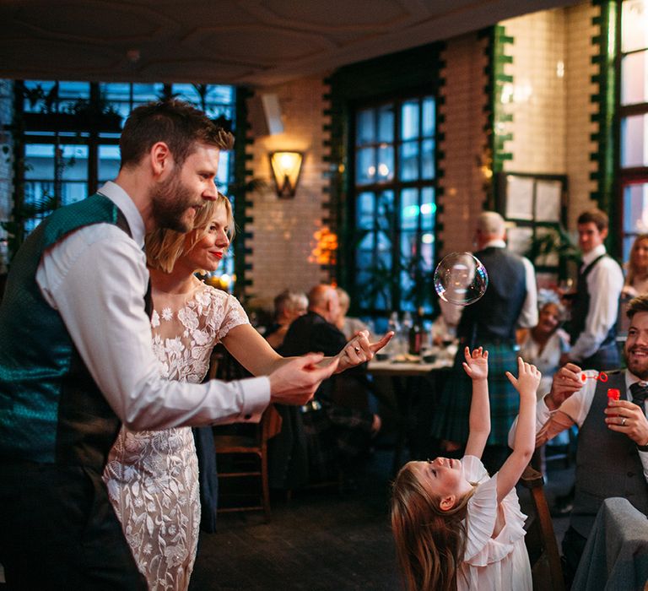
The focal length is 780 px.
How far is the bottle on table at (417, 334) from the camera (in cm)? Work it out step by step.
Edge pixels: (420, 307), (413, 355)
Actual size ≈ 35.7 cm
Size in the image = √((420 - 413)² + (355 - 307)²) = 49 px
Distance from the camera = focal length · actual size / size in the image = 780 · 35.7 / 49 = 568.3 cm
